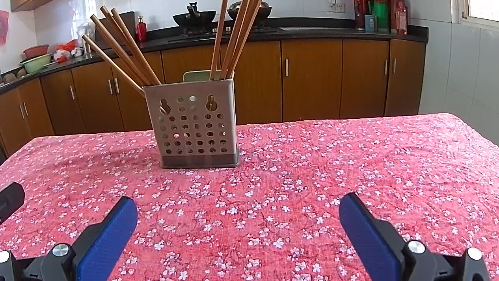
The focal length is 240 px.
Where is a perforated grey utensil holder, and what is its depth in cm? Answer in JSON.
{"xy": [194, 124], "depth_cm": 36.2}
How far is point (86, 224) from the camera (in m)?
0.268
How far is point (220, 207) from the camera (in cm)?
30.0
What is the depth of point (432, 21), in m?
1.250
